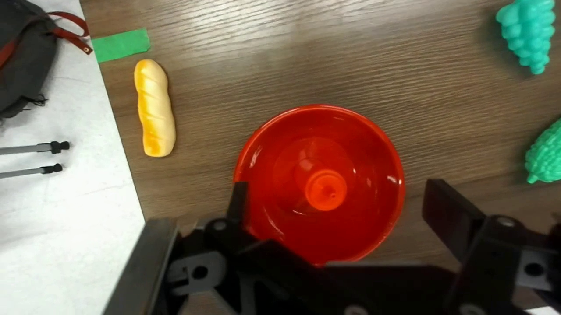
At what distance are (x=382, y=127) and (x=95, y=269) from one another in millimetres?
1200

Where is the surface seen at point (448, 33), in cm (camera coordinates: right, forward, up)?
(17.1, 33.0, 12.8)

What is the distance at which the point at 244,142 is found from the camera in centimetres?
35.0

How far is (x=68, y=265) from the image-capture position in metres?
1.141

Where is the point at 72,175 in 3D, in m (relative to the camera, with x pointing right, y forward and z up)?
(-0.695, 1.072, -0.058)

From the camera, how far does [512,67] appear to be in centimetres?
33.3

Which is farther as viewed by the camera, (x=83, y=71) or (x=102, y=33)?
(x=83, y=71)

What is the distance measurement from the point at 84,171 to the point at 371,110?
1.057 m

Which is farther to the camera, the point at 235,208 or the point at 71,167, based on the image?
the point at 71,167

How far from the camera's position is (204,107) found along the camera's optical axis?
34.4 centimetres

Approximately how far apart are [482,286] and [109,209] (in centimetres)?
122.6

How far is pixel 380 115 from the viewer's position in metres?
0.343

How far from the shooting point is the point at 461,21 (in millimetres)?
328

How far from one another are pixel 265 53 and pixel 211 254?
0.266 metres

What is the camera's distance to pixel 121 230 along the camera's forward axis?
1134 mm

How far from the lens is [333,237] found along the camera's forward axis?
342mm

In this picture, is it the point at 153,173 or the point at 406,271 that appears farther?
the point at 153,173

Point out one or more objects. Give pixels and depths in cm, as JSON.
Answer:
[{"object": "red sauce bottle", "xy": [325, 190], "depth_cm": 27.3}, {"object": "red bowl", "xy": [371, 153], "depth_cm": 32.4}]
